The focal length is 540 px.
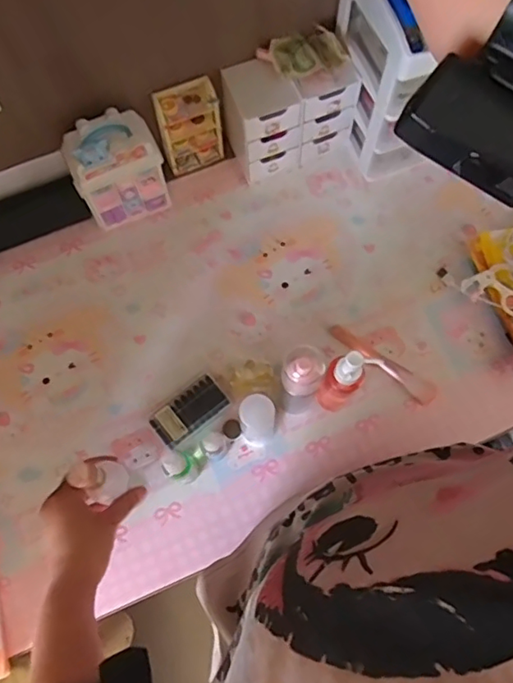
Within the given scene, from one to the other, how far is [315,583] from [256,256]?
0.563 meters

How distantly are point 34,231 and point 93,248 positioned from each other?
8.6 cm

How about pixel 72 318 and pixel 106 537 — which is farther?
pixel 72 318

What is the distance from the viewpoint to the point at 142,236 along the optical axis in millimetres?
756

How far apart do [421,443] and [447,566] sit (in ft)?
1.549

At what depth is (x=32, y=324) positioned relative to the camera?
71.8cm

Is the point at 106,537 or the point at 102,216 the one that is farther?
the point at 102,216

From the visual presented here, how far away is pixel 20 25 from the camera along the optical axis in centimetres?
55.3

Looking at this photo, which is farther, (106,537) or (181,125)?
(181,125)

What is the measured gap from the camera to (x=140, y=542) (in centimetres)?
63.0

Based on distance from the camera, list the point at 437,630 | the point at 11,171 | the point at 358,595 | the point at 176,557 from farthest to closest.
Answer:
the point at 11,171 → the point at 176,557 → the point at 358,595 → the point at 437,630

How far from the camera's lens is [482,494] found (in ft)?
0.802

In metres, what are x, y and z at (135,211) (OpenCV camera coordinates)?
(-0.168, -0.181, 0.761)

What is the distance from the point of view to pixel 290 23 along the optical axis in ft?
2.262

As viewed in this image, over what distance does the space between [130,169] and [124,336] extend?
0.210 meters

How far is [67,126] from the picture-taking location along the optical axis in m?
0.665

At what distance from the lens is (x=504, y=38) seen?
22.5cm

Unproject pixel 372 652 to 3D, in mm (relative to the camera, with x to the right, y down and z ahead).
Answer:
(42, 114, 196)

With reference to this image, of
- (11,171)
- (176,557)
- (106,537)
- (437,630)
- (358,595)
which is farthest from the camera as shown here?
(11,171)

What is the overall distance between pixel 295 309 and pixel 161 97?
317 mm

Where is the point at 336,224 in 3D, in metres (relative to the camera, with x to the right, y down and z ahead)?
(0.112, -0.164, 0.769)

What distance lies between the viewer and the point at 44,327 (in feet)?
2.352

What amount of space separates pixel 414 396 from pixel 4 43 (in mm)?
600
